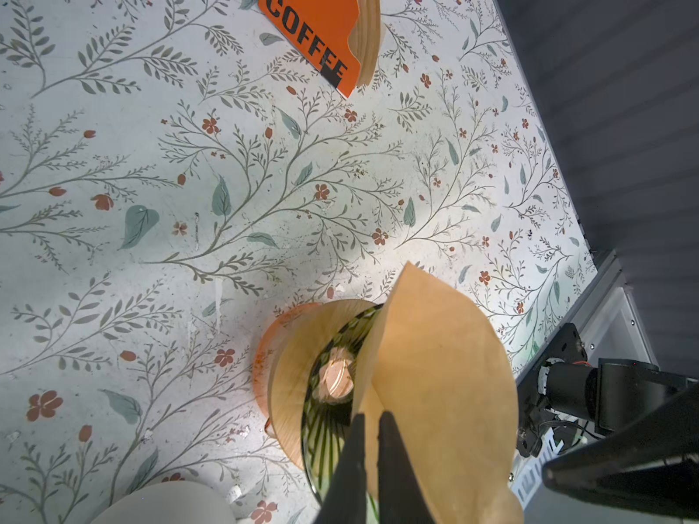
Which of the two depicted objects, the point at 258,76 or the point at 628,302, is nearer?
the point at 258,76

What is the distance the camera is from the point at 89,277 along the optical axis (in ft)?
0.722

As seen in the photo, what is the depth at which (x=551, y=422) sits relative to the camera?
38.8 centimetres

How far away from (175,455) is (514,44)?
718 millimetres

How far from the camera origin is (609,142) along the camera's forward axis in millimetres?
463

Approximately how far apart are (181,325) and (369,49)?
0.283 metres

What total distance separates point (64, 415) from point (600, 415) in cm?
48.8

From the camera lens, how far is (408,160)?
34.6cm

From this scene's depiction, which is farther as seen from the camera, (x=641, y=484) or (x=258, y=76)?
(x=258, y=76)

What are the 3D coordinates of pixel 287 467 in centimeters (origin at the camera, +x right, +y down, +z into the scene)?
(-5.2, 16.5, 25.8)

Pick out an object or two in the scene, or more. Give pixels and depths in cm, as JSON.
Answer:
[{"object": "dripper", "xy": [324, 436], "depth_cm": 12.7}]

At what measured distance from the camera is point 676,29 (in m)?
0.357

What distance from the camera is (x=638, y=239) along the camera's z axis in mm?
492

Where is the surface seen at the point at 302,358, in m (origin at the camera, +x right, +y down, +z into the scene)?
(-0.026, 0.053, 0.174)

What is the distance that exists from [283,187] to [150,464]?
0.225m

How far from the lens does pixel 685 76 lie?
0.367 metres

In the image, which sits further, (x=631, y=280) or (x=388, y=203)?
(x=631, y=280)

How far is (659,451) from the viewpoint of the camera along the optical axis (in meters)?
0.095
